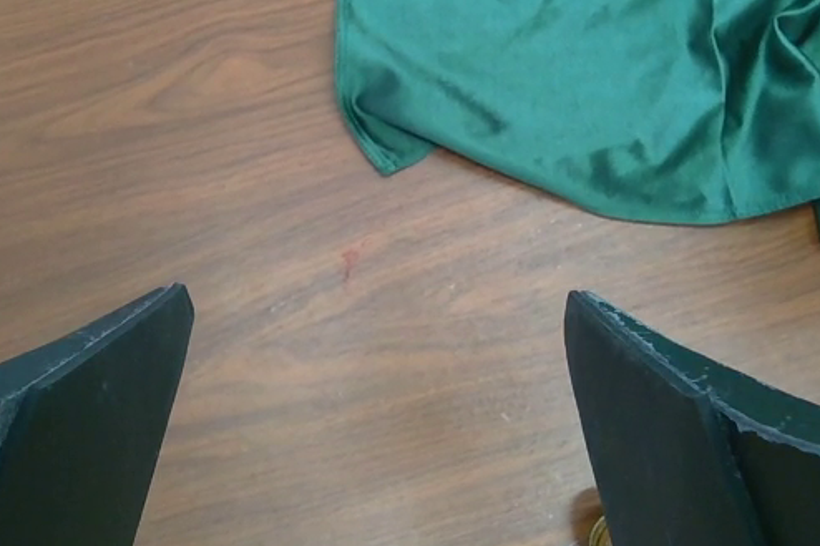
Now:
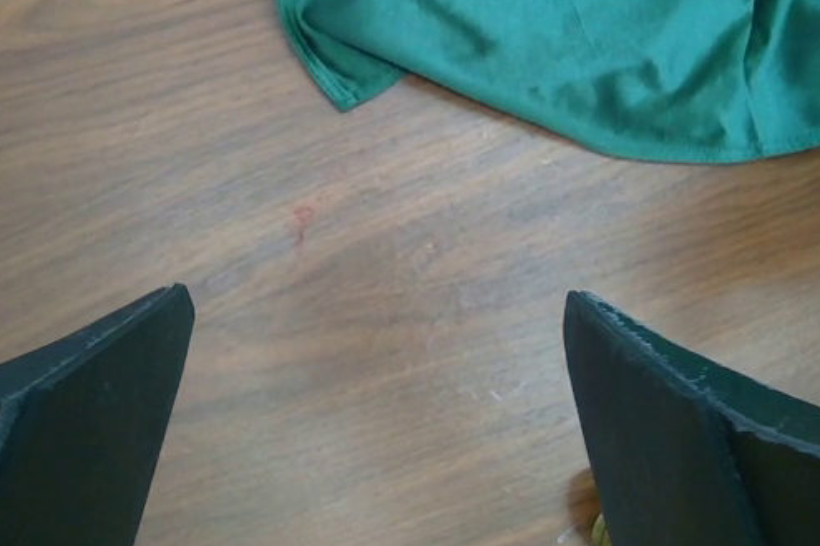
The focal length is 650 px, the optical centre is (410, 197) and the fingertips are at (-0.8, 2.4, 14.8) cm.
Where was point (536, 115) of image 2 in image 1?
[541, 181]
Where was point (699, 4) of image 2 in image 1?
[679, 94]
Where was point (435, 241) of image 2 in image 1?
[456, 283]
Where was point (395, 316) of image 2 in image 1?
[422, 344]
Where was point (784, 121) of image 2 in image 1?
[754, 190]
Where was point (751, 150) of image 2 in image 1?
[727, 213]
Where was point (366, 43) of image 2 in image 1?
[404, 123]
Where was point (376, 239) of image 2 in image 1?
[408, 279]
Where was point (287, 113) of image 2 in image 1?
[341, 177]
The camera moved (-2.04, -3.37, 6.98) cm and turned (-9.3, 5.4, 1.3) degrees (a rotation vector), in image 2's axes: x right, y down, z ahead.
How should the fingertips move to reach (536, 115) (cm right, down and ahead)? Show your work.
In image 1: (541, 181)
Lens distortion: small
With the camera's turn undone = (541, 181) rotated by (9.3, -5.4, -1.3) degrees = (478, 73)
Disparity in x = 478 − 536 = -58 px
Pixels from centre = 478 − 410 = 68 px
Depth = (focal length × move right − pixels from centre × move ahead) ÷ disparity = (650 × (-2.04) − 68 × 6.98) ÷ (-58) = (-1326 − 474.64) ÷ (-58) = -1800.64 ÷ (-58) = 31.0 cm
Right of the camera = (x − centre x) × depth ÷ focal length = (536 − 410) × 31.0 ÷ 650 = 6.0 cm
Down from the camera = (y − centre y) × depth ÷ focal length = (115 − 197) × 31.0 ÷ 650 = -3.9 cm
Offset = (right, down, depth) − fingertips = (6.0, -3.9, 31.0) − (-0.8, 2.4, 14.8) = (6.8, -6.3, 16.2) cm
Between the fingers? no
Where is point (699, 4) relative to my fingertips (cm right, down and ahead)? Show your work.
In image 1: (679, 94)
Lens distortion: small
With the camera's turn undone = (679, 94) rotated by (9.3, -5.4, -1.3) degrees = (615, -18)
Disparity in x = 615 − 699 = -84 px
Pixels from centre = 615 − 410 = 205 px
Depth = (focal length × move right − pixels from centre × move ahead) ÷ disparity = (650 × (-2.04) − 205 × 6.98) ÷ (-84) = (-1326 − 1430.9) ÷ (-84) = -2756.9 ÷ (-84) = 32.8 cm
Right of the camera ≈ 14.8 cm
Down from the camera ≈ -9.9 cm
Offset = (right, down, depth) − fingertips = (14.8, -9.9, 32.8) − (-0.8, 2.4, 14.8) = (15.6, -12.3, 18.0) cm
Between the fingers? no
